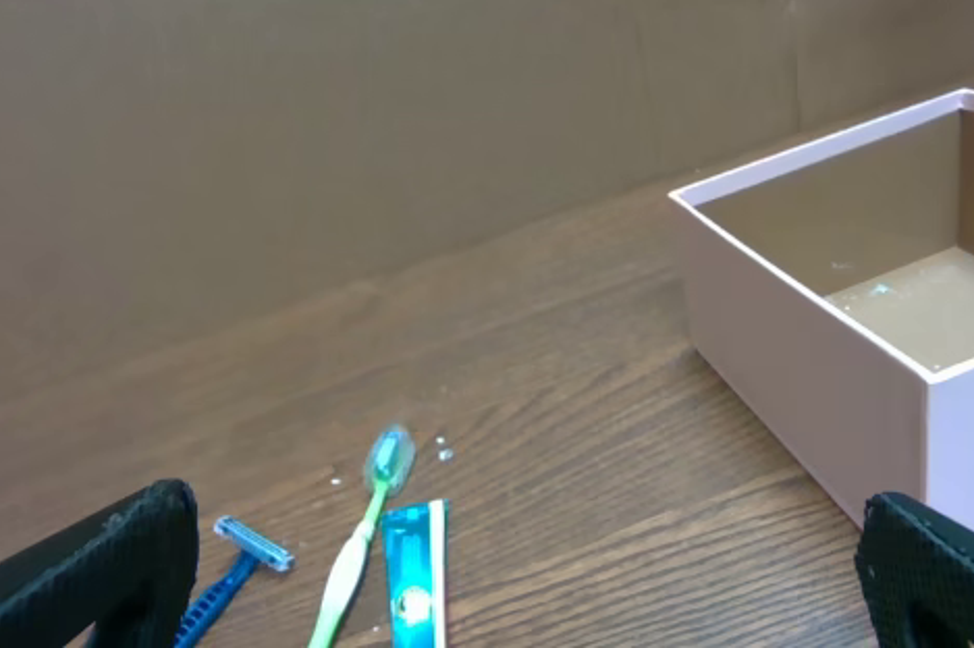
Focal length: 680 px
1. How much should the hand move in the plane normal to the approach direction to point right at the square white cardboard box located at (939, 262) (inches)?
9.7in to the right and 4.0in down.
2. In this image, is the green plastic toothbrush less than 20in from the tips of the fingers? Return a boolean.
True
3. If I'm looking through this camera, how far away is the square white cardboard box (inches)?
About 16.1in.
